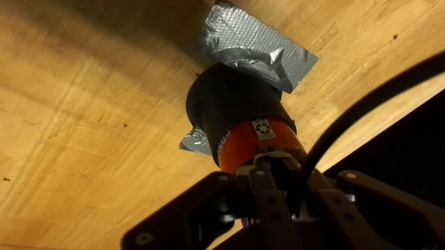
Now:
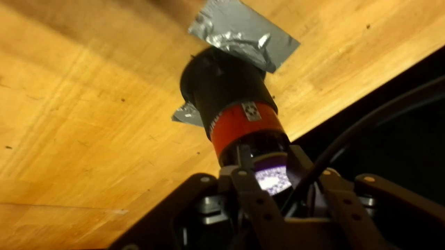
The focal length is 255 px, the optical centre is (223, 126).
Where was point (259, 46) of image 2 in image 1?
[271, 62]
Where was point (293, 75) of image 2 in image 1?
[314, 96]
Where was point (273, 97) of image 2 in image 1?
[292, 120]
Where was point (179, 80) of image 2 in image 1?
[185, 103]
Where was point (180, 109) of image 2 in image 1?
[188, 135]
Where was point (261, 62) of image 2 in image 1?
[275, 79]
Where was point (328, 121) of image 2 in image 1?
[359, 151]
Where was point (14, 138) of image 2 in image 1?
[12, 168]
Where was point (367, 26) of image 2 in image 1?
[394, 36]
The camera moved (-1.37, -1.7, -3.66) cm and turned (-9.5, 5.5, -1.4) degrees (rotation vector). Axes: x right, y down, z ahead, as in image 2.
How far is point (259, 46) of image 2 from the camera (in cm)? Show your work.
Same point in image 1: (271, 62)
Lens distortion: small
With the camera's turn undone = (271, 62) rotated by (9.5, -5.5, 1.4) degrees = (250, 17)
Parallax in y = 17 - 46 = -29 px
Pixels from centre = 17 - 126 = -109 px
Depth = (focal length · move down - pixels from centre · move ahead) / parallax = (255 · (-1.7) - (-109) · (-3.66)) / (-29) = (-433.5 - 398.94) / (-29) = -832.44 / (-29) = 28.7 cm
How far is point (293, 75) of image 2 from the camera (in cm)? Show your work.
Same point in image 1: (314, 96)
Lens distortion: small
With the camera's turn undone = (314, 96) rotated by (9.5, -5.5, 1.4) degrees = (291, 55)
Parallax in y = 55 - 75 = -20 px
Pixels from centre = 55 - 126 = -71 px
Depth = (focal length · move down - pixels from centre · move ahead) / parallax = (255 · (-1.7) - (-71) · (-3.66)) / (-20) = (-433.5 - 259.86) / (-20) = -693.36 / (-20) = 34.7 cm
